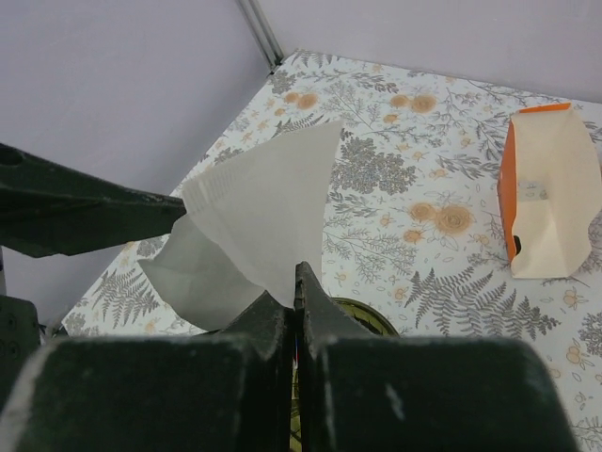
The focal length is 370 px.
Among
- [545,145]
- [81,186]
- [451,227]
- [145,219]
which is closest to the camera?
[81,186]

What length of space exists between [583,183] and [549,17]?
0.769 feet

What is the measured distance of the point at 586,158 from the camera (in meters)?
0.344

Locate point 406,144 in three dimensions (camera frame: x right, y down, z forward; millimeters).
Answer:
(165, -127, 564)

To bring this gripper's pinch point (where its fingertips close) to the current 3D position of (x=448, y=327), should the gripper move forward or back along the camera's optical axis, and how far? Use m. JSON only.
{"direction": "forward", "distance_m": 0.270}

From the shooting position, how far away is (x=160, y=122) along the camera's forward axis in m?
0.702

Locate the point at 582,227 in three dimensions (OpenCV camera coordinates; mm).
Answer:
(289, 0, 372)

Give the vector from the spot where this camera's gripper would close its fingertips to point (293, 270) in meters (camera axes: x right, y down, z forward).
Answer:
(0.000, -0.002, -0.019)

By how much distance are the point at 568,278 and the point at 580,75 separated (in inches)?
10.88

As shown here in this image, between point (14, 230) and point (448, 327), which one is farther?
point (448, 327)

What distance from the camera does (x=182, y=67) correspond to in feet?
2.274

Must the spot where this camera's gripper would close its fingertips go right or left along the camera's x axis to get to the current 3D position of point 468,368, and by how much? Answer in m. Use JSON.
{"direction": "right", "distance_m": 0.017}

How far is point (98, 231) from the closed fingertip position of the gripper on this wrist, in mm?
79

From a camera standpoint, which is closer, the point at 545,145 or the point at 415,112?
the point at 545,145

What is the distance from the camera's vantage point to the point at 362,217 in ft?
1.738

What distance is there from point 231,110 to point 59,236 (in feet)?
2.387

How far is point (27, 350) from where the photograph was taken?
0.135 metres

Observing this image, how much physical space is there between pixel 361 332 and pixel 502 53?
582 mm

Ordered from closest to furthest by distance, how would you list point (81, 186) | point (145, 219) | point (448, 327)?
point (81, 186) < point (145, 219) < point (448, 327)

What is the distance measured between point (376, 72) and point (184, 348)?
712 millimetres

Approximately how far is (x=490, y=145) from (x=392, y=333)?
1.277ft

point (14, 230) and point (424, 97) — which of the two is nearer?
point (14, 230)

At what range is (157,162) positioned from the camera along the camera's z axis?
28.78 inches

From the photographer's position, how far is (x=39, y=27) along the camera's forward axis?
0.513 metres

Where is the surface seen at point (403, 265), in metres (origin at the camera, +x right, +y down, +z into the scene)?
(0.133, 0.048, 0.474)

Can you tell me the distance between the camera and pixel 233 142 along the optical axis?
2.341 ft

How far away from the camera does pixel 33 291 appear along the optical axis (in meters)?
0.643
